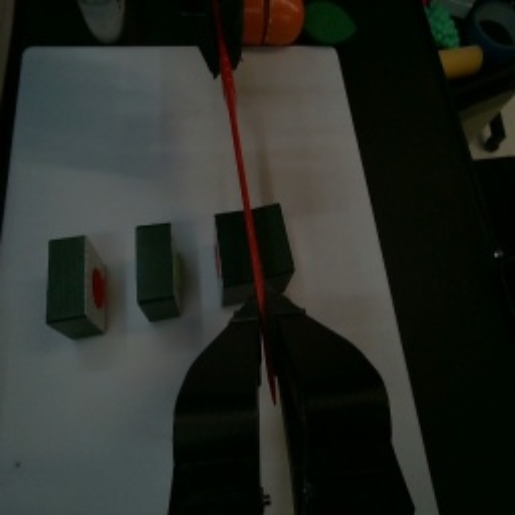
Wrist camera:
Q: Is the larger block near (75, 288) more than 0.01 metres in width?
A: yes
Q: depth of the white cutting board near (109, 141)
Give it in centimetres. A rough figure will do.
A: ~23 centimetres
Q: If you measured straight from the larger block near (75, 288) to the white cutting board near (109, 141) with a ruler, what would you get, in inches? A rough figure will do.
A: ~4 inches
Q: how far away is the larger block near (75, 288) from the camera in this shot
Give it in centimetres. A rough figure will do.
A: ~16 centimetres
